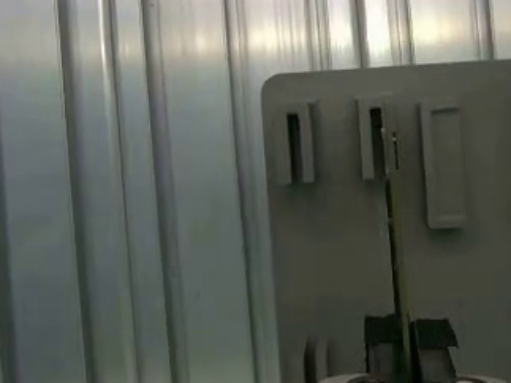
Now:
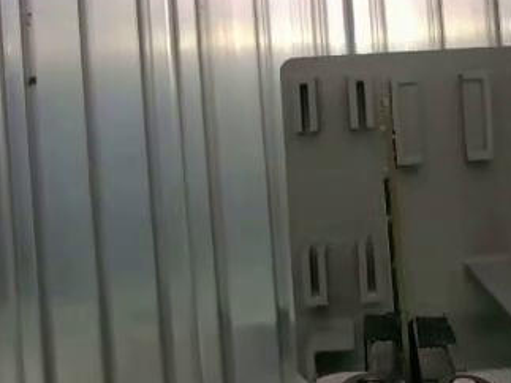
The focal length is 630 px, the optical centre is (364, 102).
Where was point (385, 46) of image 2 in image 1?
[409, 56]
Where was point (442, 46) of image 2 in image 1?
[490, 55]
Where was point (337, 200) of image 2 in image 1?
[344, 277]
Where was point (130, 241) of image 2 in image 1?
[51, 336]
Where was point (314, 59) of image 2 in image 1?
[308, 76]
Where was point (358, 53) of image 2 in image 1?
[372, 66]
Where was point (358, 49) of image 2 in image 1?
[372, 61]
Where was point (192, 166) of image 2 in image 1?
[137, 229]
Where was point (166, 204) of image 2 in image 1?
[102, 284]
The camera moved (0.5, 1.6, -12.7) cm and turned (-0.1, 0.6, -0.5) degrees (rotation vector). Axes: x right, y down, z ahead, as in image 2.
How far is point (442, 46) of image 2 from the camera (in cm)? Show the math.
Same point in image 1: (490, 55)
Lens distortion: small
Without the rotation = (490, 55) rotated by (0.1, -0.6, 0.5) degrees = (484, 55)
Parallax in x = 484 - 442 = 42 px
Pixels from centre = 484 - 364 = 120 px
Depth = (focal length · move right - pixels from centre · move ahead) / parallax = (630 · 0.5 - 120 · (-12.7)) / 42 = (315 - (-1524)) / 42 = 1839 / 42 = 43.8 cm
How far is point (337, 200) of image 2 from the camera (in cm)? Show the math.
Same point in image 1: (344, 277)
Lens distortion: small
Without the rotation = (344, 277) rotated by (0.1, -0.6, 0.5) degrees = (336, 276)
Parallax in y = 276 - 200 = 76 px
Pixels from centre = 276 - 102 = 174 px
Depth = (focal length · move down - pixels from centre · move ahead) / parallax = (630 · 1.6 - 174 · (-12.7)) / 76 = (1008 - (-2209.8)) / 76 = 3217.8 / 76 = 42.3 cm
